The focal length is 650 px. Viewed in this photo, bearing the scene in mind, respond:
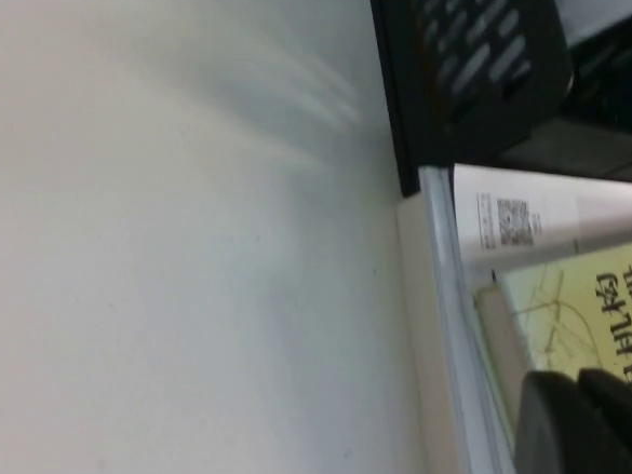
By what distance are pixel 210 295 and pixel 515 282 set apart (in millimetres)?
124

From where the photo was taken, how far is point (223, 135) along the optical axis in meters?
0.298

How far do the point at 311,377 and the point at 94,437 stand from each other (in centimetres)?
9.3

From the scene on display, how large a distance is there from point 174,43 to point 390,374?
0.603 ft

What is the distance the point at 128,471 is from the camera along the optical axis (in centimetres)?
22.6

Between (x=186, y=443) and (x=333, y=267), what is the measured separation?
0.352 ft

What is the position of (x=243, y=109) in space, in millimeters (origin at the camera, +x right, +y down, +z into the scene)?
(-34, -61, 310)

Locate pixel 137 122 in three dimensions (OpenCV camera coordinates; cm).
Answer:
(-7.5, -4.9, 27.7)

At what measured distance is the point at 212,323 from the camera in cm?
26.3

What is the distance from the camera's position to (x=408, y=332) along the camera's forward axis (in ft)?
1.045

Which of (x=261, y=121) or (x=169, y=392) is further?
(x=261, y=121)

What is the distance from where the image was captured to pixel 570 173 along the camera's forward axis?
328mm

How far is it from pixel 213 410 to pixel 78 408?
50 millimetres

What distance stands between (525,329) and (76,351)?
0.551 ft

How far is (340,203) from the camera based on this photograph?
0.323 meters

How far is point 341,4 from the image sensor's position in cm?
37.5

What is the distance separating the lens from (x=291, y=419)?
10.53 inches

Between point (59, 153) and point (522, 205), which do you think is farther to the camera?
point (522, 205)

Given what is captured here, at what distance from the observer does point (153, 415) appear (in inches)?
9.35

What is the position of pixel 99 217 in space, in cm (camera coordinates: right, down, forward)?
(-8.4, -0.8, 25.3)
